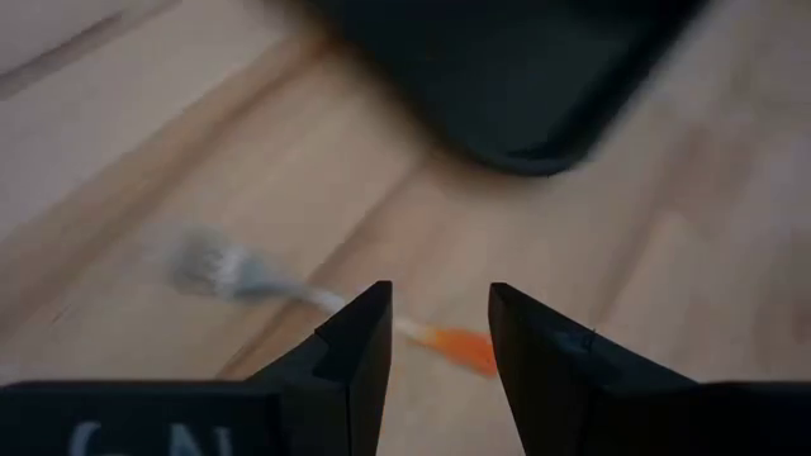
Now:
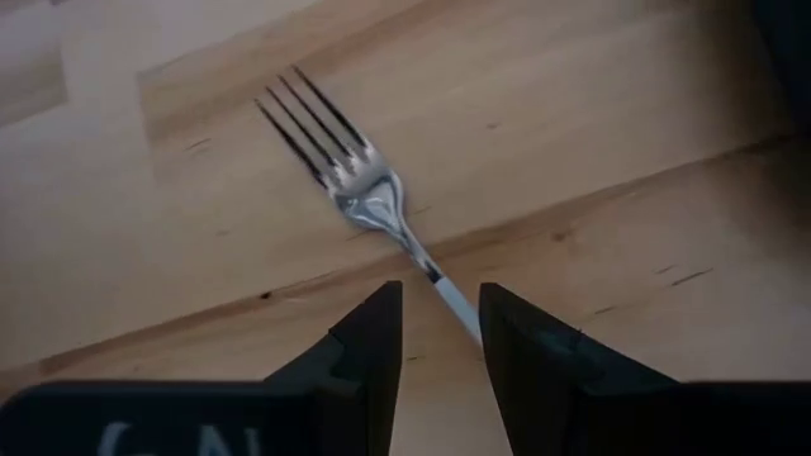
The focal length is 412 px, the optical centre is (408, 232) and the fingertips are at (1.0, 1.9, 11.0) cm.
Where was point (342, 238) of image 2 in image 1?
[242, 315]
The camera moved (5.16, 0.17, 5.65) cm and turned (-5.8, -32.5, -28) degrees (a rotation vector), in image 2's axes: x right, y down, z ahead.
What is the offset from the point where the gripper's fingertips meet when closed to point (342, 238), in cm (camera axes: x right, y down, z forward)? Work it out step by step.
In image 1: (242, 315)
Lens distortion: small
With the camera's turn undone = (242, 315) rotated by (5.8, 32.5, 28) degrees = (468, 243)
Shift in x = 468 - 342 = 126 px
Pixels from centre = 468 - 408 = 60 px
Depth = (focal length * move right - pixels from centre * move ahead) / shift = (412 * 5.16 - 60 * 5.65) / 126 = (2125.92 - 339) / 126 = 1786.92 / 126 = 14.2 cm
Right of the camera = (x - centre x) * depth / focal length = (342 - 408) * 14.2 / 412 = -2.3 cm
Down from the camera = (y - centre y) * depth / focal length = (238 - 232) * 14.2 / 412 = 0.2 cm
Offset = (right, down, depth) - fingertips = (-2.3, 0.2, 14.2) - (1.0, 1.9, 11.0) = (-3.3, -1.7, 3.2) cm
Would closing now pinch that exact spot? no
